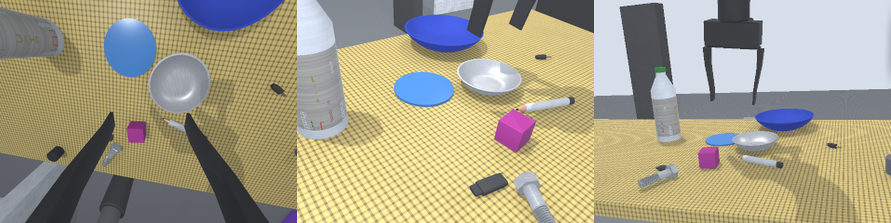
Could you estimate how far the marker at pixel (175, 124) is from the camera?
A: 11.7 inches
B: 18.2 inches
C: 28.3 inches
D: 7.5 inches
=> A
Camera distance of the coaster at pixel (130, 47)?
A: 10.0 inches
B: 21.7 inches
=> A
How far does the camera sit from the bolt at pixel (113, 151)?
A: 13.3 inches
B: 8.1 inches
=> A
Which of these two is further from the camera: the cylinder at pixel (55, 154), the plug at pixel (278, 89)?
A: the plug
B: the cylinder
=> B
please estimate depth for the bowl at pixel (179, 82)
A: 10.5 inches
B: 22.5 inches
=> A
